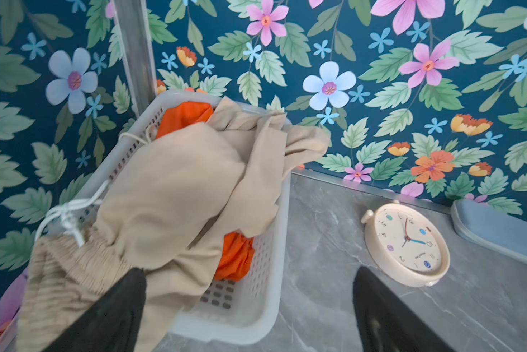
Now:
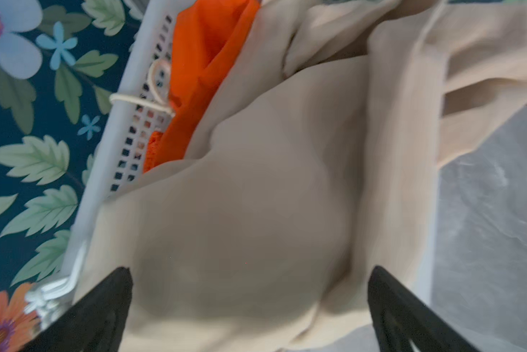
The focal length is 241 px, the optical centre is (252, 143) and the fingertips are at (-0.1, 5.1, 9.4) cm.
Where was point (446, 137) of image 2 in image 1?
[287, 162]
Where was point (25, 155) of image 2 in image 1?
[46, 155]
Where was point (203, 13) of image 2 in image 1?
[183, 109]
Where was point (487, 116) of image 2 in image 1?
[301, 156]
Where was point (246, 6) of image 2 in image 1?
[206, 110]
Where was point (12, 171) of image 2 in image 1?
[35, 161]
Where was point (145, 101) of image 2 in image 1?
[142, 139]
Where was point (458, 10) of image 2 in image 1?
[294, 126]
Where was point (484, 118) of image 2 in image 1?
[300, 156]
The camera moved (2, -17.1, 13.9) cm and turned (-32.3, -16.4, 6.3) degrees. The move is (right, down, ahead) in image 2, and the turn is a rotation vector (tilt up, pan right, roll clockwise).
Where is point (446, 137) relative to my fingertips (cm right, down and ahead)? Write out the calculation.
In image 1: (287, 162)
Lens distortion: small
With the camera's turn undone = (287, 162) rotated by (32.3, 16.4, -6.3) degrees = (369, 0)
Disparity in y = 0 − 137 = -137 px
Pixels from centre = 0 − 143 = -143 px
Depth = (focal length × move down − pixels from centre × move ahead) / disparity = (241 × (-17.1) − (-143) × 13.9) / (-137) = (-4121.1 − (-1987.7)) / (-137) = -2133.4 / (-137) = 15.6 cm
Right of the camera ≈ 12.7 cm
Down from the camera ≈ -0.3 cm
From the fingertips = (right, down, depth) − fingertips = (12.7, -0.3, 15.6) − (-0.1, 5.1, 9.4) = (12.8, -5.4, 6.2) cm
Would closing now pinch that exact spot? no
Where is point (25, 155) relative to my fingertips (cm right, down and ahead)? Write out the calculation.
In image 1: (46, 155)
Lens distortion: small
With the camera's turn undone = (46, 155) rotated by (32.3, 16.4, -6.3) degrees = (126, 37)
Disparity in y = 37 − 155 = -118 px
Pixels from centre = 37 − 143 = -106 px
Depth = (focal length × move down − pixels from centre × move ahead) / disparity = (241 × (-17.1) − (-106) × 13.9) / (-118) = (-4121.1 − (-1473.4)) / (-118) = -2647.7 / (-118) = 22.4 cm
Right of the camera = (x − centre x) × depth / focal length = (25 − 252) × 22.4 / 241 = -21.1 cm
Down from the camera = (y − centre y) × depth / focal length = (155 − 143) × 22.4 / 241 = 1.1 cm
From the fingertips = (right, down, depth) − fingertips = (-21.1, 1.1, 22.4) − (-0.1, 5.1, 9.4) = (-21.0, -4.0, 13.0) cm
Would closing now pinch that exact spot? no
